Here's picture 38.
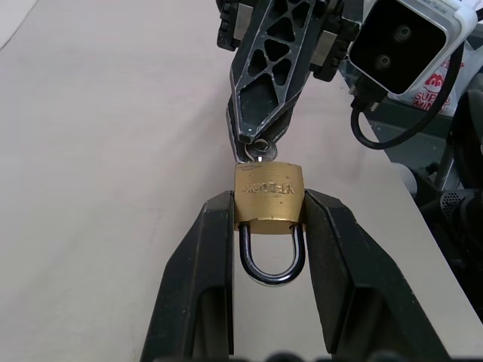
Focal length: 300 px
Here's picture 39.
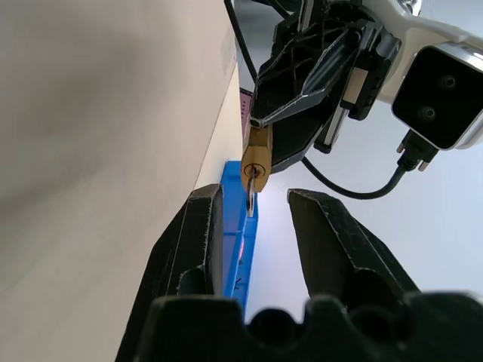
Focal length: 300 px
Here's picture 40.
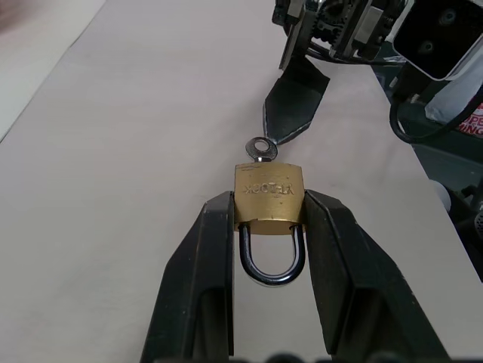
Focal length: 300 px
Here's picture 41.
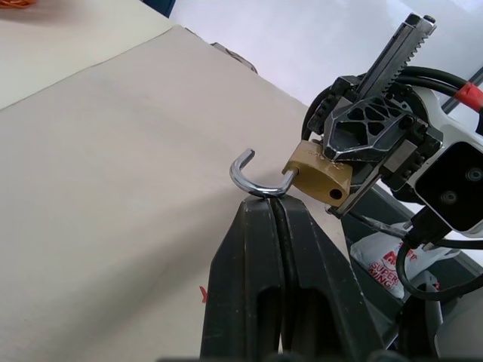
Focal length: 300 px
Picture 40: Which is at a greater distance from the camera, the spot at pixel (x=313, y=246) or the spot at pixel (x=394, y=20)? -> spot at pixel (x=394, y=20)
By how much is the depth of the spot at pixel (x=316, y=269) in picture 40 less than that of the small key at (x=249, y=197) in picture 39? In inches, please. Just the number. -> 1.1
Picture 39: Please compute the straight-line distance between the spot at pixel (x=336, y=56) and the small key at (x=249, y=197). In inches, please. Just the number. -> 2.9
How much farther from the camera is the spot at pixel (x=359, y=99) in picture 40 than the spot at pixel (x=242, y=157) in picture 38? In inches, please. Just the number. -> 9.1
